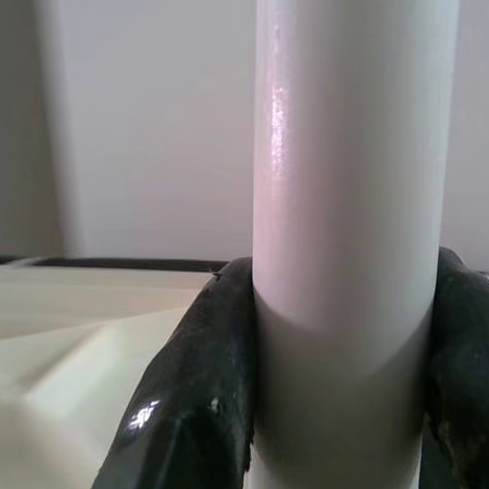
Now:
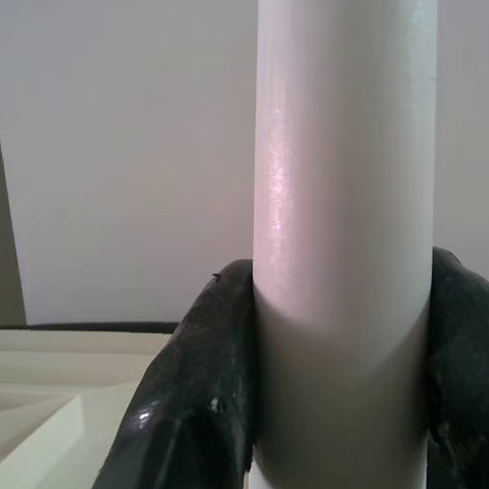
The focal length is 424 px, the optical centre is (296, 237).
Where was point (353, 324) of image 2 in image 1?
moved
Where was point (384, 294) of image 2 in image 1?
moved
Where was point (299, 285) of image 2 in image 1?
moved
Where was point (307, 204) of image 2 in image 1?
moved
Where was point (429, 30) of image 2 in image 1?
moved
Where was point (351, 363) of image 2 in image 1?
moved
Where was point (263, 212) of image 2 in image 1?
moved
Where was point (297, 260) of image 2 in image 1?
moved
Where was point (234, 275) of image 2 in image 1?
on the gripper
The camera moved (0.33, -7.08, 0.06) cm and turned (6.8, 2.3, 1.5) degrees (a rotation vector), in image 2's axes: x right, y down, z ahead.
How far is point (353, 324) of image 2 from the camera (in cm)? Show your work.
Same point in image 1: it moved, so can't triangulate
Estimated depth: about 6.6 cm
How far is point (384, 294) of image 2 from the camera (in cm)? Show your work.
Same point in image 1: it moved, so can't triangulate
Estimated depth: about 6.6 cm
